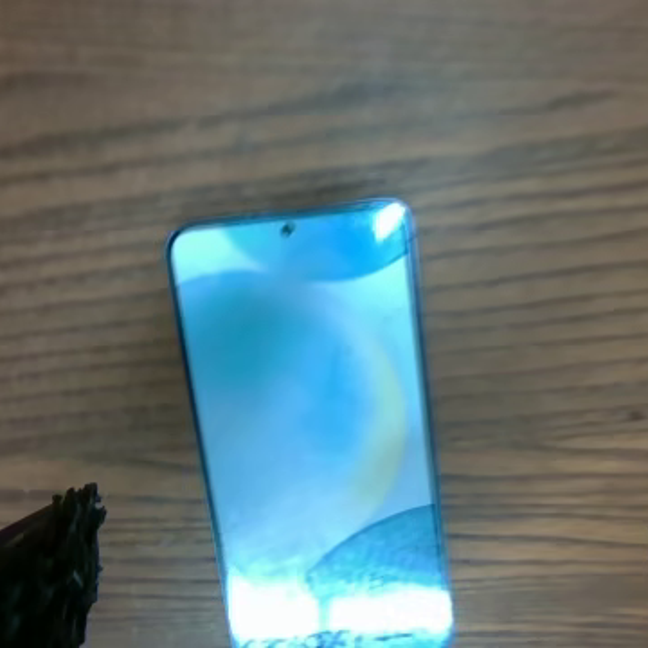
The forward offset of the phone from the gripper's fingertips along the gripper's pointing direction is 3.3 inches.
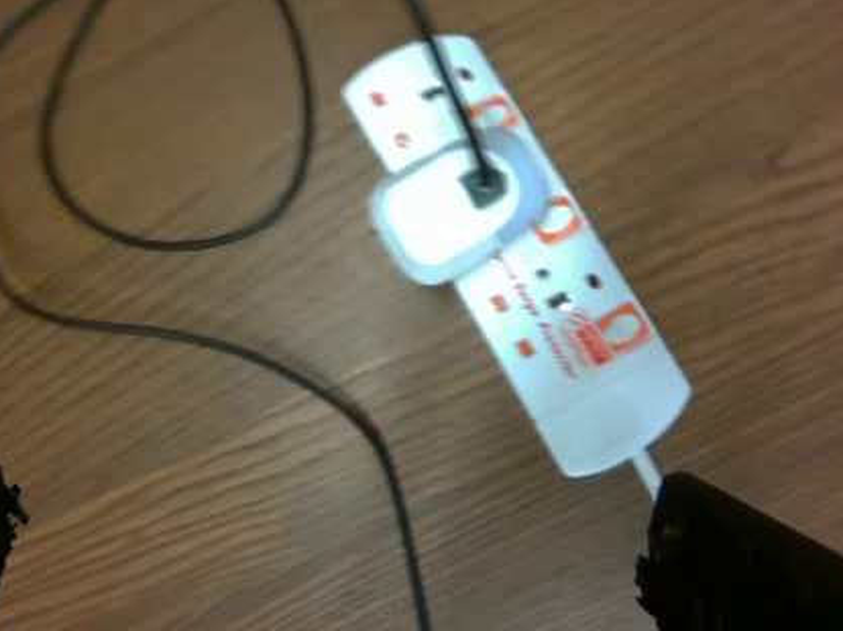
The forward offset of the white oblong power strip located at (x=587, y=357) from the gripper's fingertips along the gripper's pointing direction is 6.6 inches.
